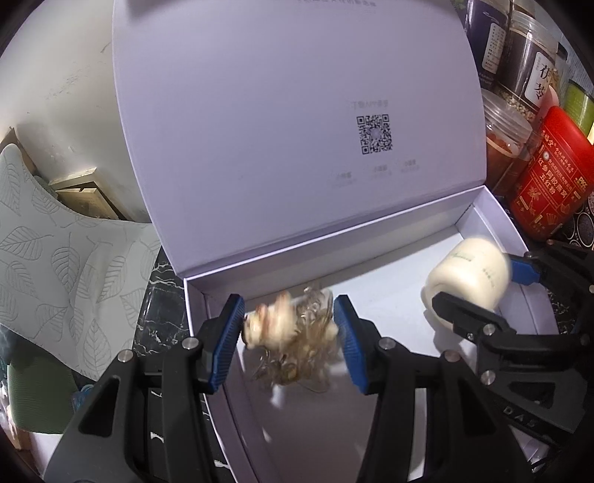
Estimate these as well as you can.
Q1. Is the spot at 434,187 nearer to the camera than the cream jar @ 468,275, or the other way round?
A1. cream jar @ 468,275

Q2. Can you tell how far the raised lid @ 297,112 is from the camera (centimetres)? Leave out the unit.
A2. 8.6

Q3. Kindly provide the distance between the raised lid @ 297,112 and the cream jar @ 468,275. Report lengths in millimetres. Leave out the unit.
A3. 117

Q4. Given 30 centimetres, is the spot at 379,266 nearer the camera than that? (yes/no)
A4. yes

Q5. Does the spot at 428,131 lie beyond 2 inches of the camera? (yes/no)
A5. yes

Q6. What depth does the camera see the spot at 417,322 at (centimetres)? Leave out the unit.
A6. 13.6

